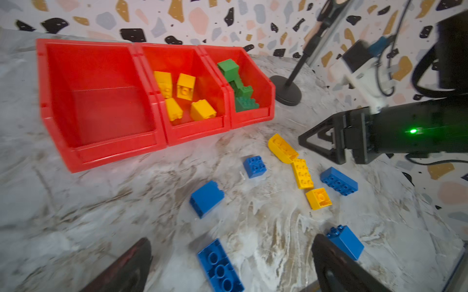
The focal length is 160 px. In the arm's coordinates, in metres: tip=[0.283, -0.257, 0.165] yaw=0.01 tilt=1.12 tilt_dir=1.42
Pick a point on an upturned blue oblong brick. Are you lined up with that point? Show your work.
Upturned blue oblong brick: pixel (219, 268)
Going straight down, the gripper lands at: (194, 267)
Error right in the picture ≈ 0.030 m
Error up in the picture ≈ -0.001 m
Picture right, in the arm's axes = (cos(yaw), sin(yaw)) = (cos(0.01), sin(0.01)) = (1.000, 0.010)
Picture up, in the arm's axes = (-sin(yaw), cos(yaw)) = (-0.010, 1.000)
Move = error right × picture right + error up × picture up = 0.030 × (1.000, 0.010) + (-0.001) × (-0.010, 1.000) = (0.030, -0.001) m
Target = tip + move = (0.283, -0.257) + (0.030, -0.001) = (0.313, -0.258) m
Length of the move = √(0.030² + (-0.001)²) = 0.030 m
Lined up (within 0.02 m)? 0.030 ≥ 0.02, so no
